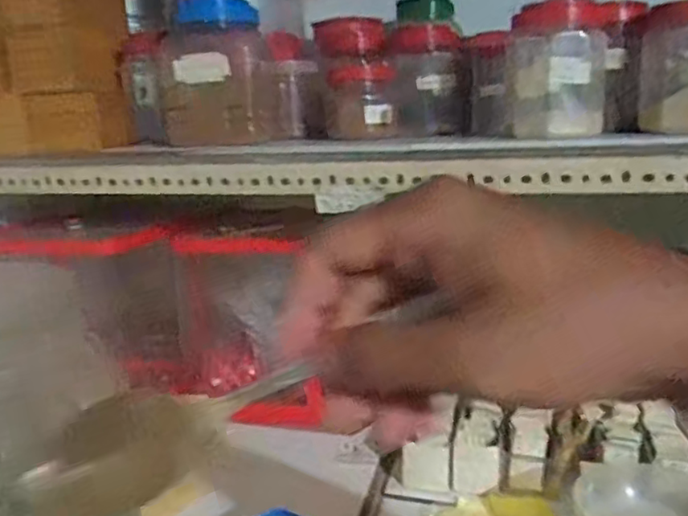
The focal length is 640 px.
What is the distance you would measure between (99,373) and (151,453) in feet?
2.63

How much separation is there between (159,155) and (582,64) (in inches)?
19.89

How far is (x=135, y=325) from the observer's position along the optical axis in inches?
37.35

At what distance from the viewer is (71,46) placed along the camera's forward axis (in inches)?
33.81

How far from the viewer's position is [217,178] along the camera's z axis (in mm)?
759

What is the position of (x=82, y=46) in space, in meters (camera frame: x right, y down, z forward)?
(-0.355, -0.287, 0.867)

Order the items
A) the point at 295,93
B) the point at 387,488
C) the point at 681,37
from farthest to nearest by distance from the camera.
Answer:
the point at 295,93
the point at 387,488
the point at 681,37

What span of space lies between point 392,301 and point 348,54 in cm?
75.2

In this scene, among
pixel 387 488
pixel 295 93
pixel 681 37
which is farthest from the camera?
pixel 295 93

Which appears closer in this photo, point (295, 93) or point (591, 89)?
point (591, 89)

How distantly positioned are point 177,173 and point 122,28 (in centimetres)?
27.3

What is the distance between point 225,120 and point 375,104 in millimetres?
189

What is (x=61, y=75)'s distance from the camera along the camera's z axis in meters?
0.87

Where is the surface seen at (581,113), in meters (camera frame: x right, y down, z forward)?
(0.267, -0.162, 0.718)

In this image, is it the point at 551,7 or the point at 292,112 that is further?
the point at 292,112

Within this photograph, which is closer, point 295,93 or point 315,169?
point 315,169

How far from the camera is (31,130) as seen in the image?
0.90m

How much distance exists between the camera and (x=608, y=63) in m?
0.74

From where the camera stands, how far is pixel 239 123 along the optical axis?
2.571 ft

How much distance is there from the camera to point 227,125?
0.79m

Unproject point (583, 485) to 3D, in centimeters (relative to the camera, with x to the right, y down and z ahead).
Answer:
(25.8, 24.5, 69.1)

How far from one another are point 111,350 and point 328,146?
0.46 meters

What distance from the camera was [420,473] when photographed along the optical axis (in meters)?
0.78
